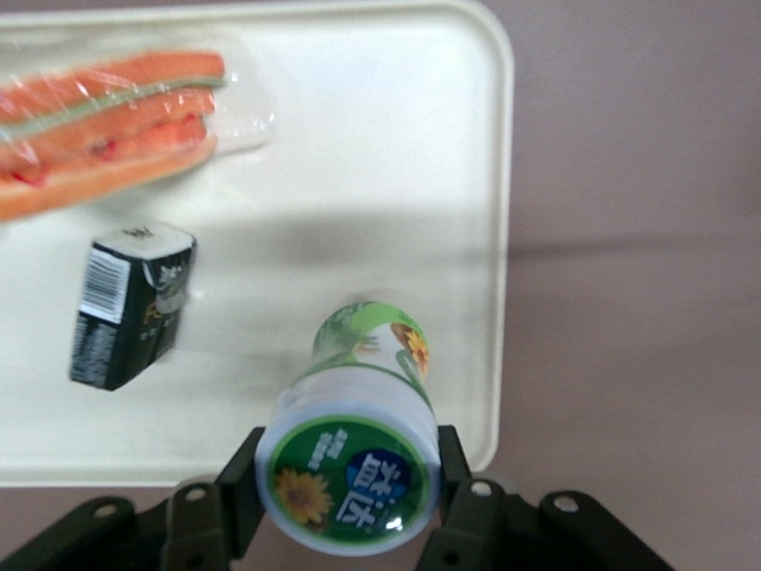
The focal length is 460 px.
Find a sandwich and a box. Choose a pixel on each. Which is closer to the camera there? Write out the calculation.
Sandwich: at (107, 129), depth ≈ 17.4 cm
Box: at (129, 305), depth ≈ 20.7 cm
Comparison: 17.4 < 20.7
Closer to the camera: sandwich
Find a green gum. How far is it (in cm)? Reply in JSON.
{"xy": [352, 468], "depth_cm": 12.8}
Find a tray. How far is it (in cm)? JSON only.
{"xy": [392, 144], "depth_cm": 23.3}
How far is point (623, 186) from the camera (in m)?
0.24
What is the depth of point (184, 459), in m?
0.29
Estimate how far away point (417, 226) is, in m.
0.24
